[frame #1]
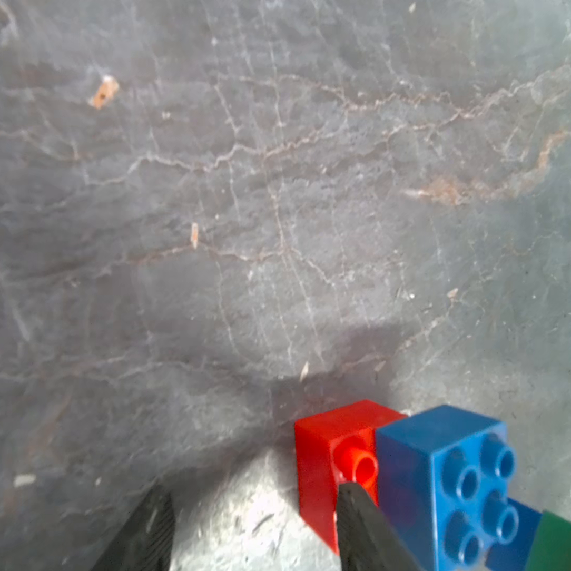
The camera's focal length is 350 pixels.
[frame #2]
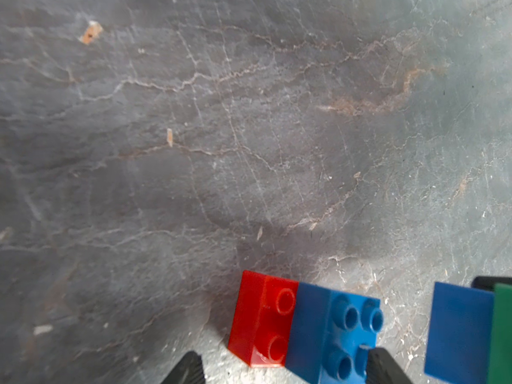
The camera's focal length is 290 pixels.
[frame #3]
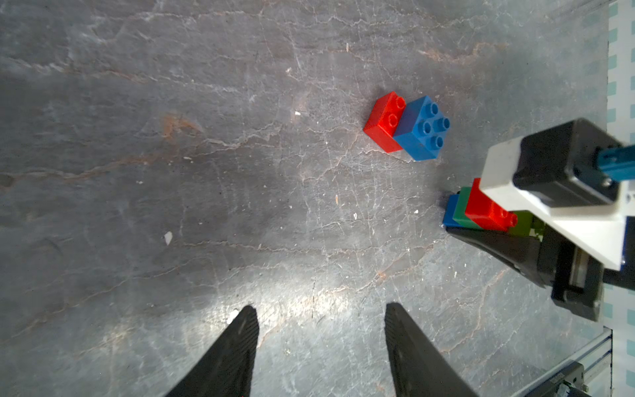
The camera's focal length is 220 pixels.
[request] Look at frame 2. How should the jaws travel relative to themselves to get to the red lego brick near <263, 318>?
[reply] 0.7cm to the left, 0.2cm up, 1.8cm forward
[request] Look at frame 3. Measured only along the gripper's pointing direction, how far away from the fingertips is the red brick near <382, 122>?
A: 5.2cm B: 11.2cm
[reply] B: 11.2cm
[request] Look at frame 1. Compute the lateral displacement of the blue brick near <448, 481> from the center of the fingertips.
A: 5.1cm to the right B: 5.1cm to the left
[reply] A: 5.1cm to the right
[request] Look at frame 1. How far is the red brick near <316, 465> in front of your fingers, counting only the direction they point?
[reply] 1.3cm
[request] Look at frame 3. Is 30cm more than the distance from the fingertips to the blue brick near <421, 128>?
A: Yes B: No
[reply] A: Yes
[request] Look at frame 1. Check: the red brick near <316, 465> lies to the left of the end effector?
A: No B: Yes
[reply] A: No
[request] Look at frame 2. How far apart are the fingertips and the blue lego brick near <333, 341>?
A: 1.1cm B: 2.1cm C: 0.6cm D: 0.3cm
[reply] B: 2.1cm
